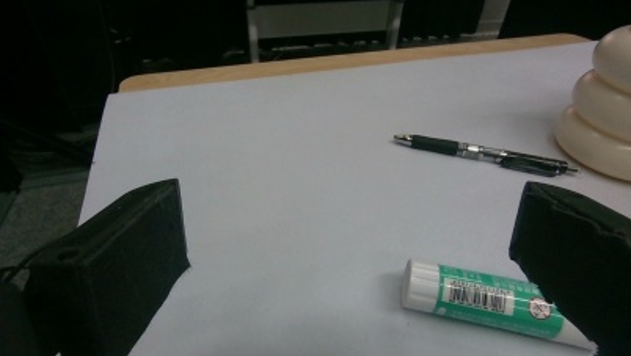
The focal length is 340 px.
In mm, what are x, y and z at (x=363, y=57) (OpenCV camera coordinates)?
(74, -185, 523)

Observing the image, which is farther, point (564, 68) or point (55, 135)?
point (55, 135)

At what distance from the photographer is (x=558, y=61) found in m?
0.481

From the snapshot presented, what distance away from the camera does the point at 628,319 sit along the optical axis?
0.063 meters

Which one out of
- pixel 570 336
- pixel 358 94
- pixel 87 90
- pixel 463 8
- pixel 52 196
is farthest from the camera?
pixel 463 8

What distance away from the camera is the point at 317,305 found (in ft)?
0.595

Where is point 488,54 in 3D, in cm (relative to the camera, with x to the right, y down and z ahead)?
(25.3, -18.1, 49.5)

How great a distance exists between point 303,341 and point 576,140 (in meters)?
0.276

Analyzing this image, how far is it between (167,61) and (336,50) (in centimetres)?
102.4

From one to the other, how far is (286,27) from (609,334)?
6.054 ft

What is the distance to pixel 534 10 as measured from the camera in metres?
1.256

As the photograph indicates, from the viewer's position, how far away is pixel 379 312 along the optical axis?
7.05 inches

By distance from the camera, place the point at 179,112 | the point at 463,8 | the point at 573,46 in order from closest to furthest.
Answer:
the point at 179,112
the point at 573,46
the point at 463,8

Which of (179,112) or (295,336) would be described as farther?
(179,112)

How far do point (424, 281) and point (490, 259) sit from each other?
67 mm

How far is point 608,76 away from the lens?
0.839 ft

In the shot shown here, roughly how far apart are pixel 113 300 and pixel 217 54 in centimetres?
175.5

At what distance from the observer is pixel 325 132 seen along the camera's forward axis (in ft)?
1.035

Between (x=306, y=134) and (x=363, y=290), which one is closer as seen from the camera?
(x=363, y=290)

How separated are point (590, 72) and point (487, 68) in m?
0.184

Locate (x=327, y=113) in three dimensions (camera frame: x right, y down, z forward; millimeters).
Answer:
(12, -64, 343)

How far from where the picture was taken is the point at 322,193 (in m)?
0.251

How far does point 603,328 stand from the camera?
0.225ft
